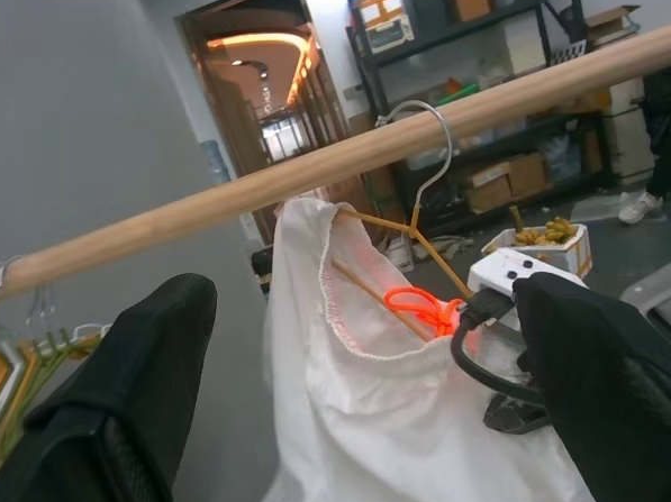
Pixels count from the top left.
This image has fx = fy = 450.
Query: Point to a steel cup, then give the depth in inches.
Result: I don't see the steel cup anywhere in the frame.
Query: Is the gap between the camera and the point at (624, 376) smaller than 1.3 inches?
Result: No.
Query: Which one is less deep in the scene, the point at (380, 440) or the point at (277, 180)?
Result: The point at (277, 180), I think.
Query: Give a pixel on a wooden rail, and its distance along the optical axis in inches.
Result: (227, 193), 12 inches
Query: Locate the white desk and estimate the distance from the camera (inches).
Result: I can't tell, because I don't see any white desk.
